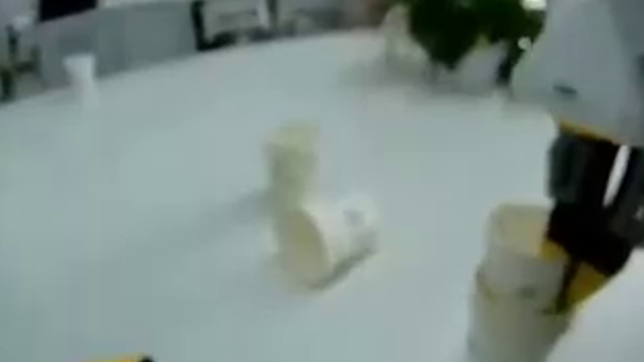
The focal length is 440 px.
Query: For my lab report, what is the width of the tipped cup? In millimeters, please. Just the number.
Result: 86
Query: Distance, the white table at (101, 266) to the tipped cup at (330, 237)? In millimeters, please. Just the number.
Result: 317
